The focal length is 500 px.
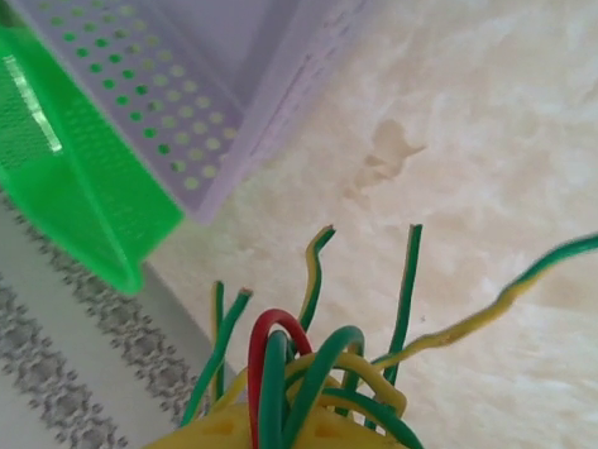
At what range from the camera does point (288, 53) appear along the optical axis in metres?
0.178

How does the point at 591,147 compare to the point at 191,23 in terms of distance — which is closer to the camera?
the point at 591,147

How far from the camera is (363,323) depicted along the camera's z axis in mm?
399

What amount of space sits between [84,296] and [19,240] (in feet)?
0.420

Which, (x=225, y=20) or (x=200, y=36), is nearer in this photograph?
(x=225, y=20)

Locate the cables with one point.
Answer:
(300, 366)

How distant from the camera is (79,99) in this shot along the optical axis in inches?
14.69

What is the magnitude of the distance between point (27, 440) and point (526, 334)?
2.124 feet

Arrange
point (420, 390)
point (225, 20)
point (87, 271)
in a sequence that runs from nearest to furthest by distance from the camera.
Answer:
1. point (225, 20)
2. point (420, 390)
3. point (87, 271)

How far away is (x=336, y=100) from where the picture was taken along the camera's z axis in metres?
0.291

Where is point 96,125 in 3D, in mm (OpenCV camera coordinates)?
(-161, -78, 389)

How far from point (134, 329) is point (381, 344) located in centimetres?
47.3

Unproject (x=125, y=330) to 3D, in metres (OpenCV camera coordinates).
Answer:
(-0.263, 0.161, 0.738)

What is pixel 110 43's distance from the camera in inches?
13.35

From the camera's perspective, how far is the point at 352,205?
0.332m

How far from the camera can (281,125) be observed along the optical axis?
290 mm

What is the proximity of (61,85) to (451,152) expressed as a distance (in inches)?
10.95

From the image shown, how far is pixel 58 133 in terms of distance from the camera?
36.6 centimetres
